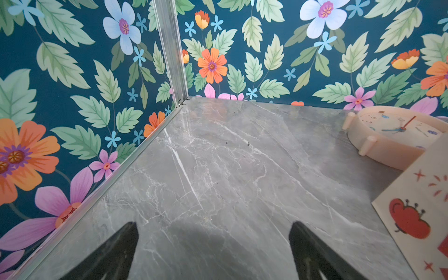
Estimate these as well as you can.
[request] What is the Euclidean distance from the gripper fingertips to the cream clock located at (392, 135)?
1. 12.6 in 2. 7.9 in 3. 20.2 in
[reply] 1
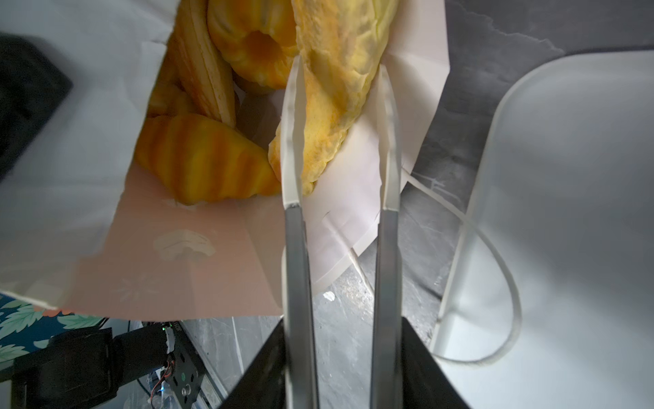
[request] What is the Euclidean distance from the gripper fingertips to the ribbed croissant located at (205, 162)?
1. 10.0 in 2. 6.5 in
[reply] 2
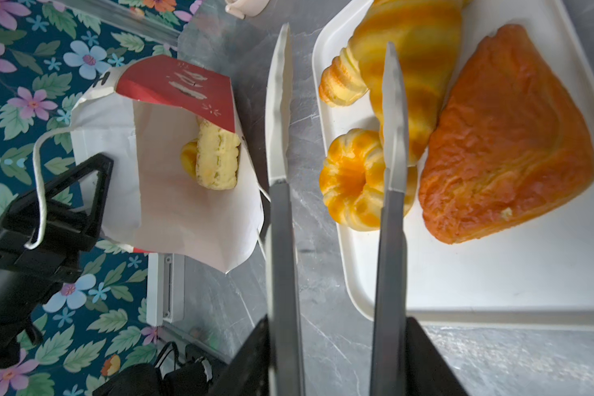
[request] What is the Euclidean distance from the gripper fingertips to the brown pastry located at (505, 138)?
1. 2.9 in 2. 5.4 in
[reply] 2
